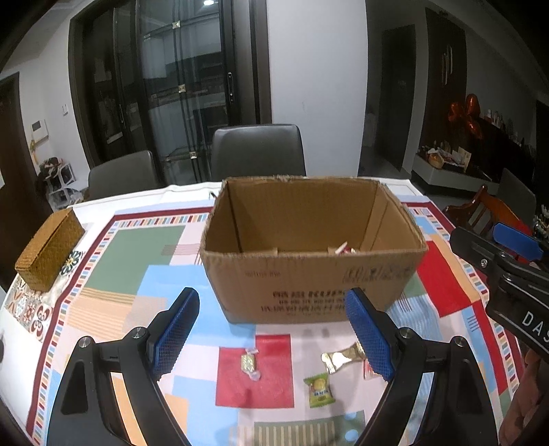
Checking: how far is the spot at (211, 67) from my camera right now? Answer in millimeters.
Roughly 990 millimeters.
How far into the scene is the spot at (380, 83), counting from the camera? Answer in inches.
The depth is 93.3 inches.
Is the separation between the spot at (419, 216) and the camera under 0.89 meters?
Yes.
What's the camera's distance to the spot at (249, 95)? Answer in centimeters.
Roughly 112.2 centimeters.
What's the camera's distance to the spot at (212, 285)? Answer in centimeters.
That's 21.4 centimeters.
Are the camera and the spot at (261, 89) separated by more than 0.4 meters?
Yes.
